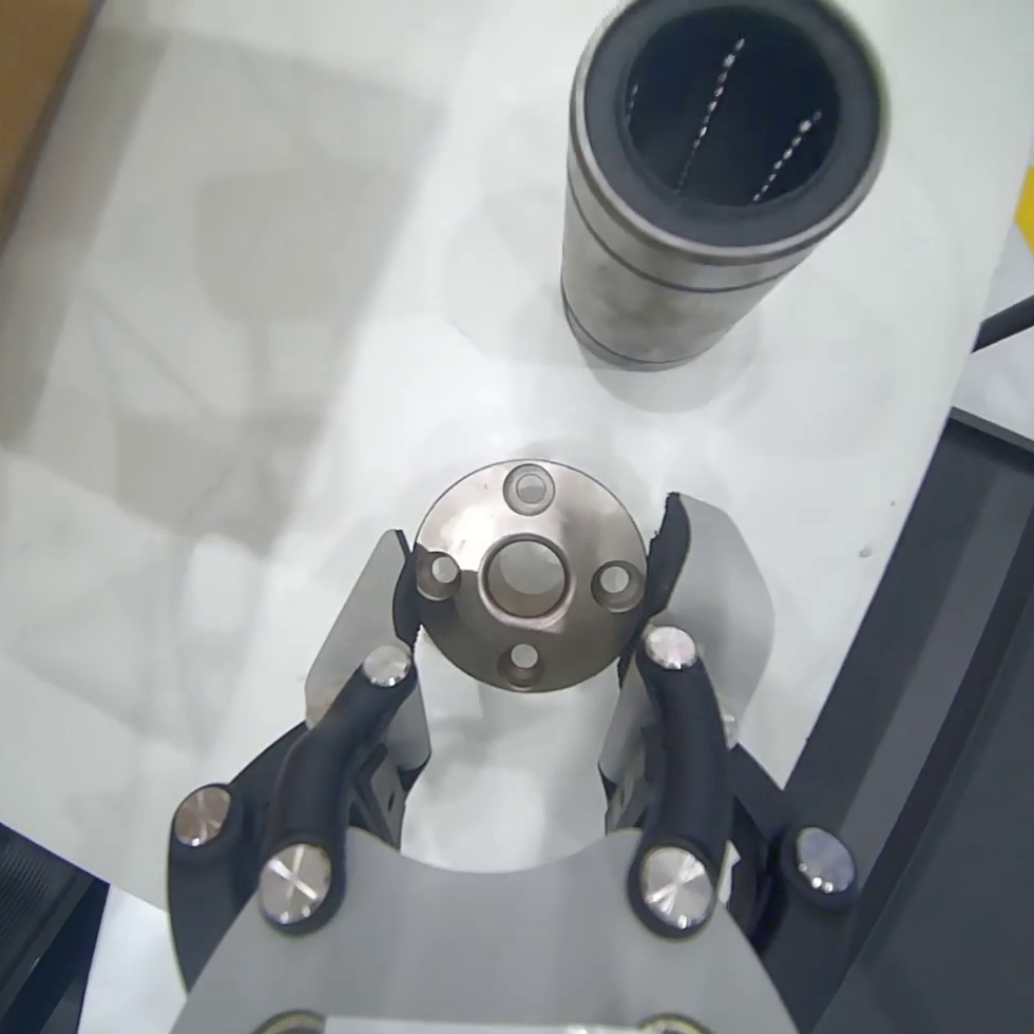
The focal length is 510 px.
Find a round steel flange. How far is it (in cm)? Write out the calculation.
Location: (532, 578)
Edge pixels: (530, 460), (530, 691)
Span in the image = 691 - 460 = 231 px
True span ≈ 5.3 cm
Depth = focal length · true span / span in the image = 510 · 5.3 / 231 = 11.7 cm
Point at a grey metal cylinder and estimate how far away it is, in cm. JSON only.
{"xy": [723, 178], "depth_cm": 10.8}
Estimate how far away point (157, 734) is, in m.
0.172
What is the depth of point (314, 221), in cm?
14.9
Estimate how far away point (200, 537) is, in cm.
16.3
